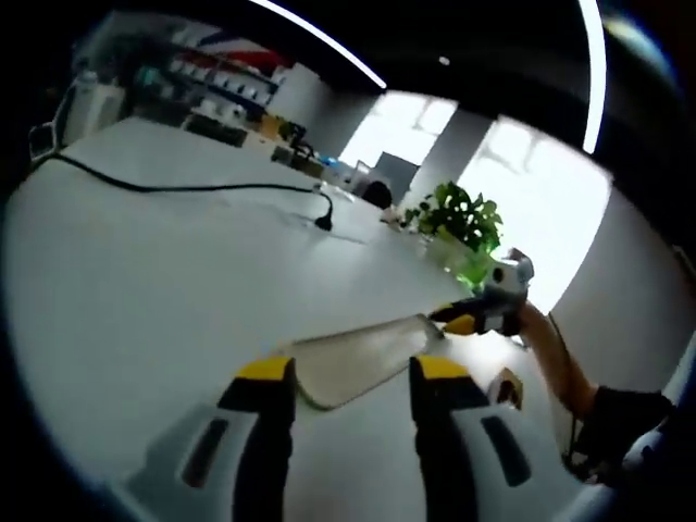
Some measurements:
The real-world distance between the potted plant near (462, 216) and the white table near (163, 283) is approximately 97.7 cm.
Along the camera's viewing axis, the long translucent lid near (359, 353) is 18.3 cm out.
The distance from point (464, 328) to point (393, 191) is 269.8 cm.
From the lens, the case near (509, 388) is about 21.2 cm away.
The picture puts the white table near (163, 283) at a depth of 12.0 cm.
Comparing point (429, 115) and the potted plant near (462, 216), the more distant object is point (429, 115).
The depth at point (464, 328) is 28.2 cm.
